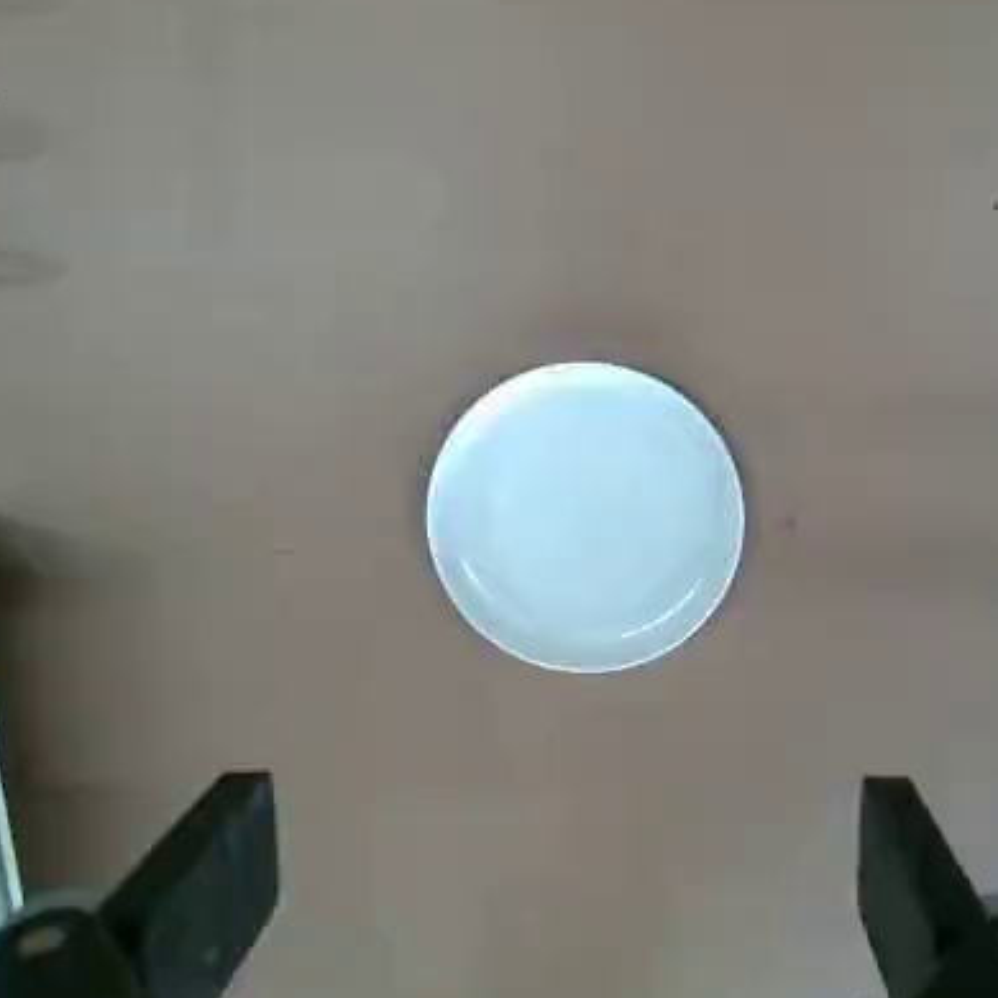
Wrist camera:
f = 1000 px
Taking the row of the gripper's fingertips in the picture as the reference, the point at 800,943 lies below it.
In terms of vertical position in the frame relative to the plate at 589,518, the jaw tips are further down.
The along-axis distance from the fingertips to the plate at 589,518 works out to 43.1 cm.
